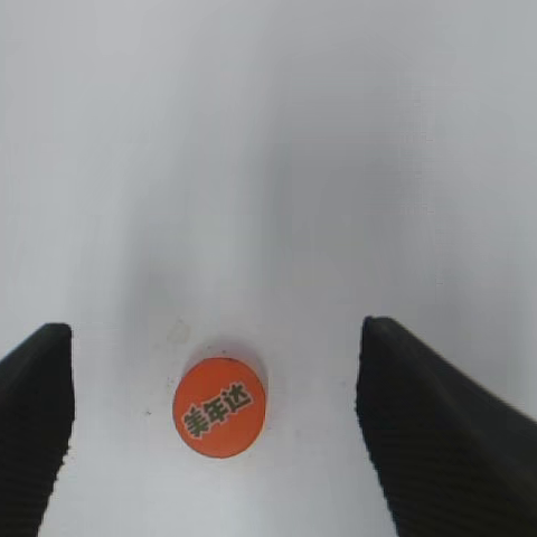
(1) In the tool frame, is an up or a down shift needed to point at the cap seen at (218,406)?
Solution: down
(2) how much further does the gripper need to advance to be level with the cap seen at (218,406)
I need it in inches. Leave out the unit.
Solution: 1.0
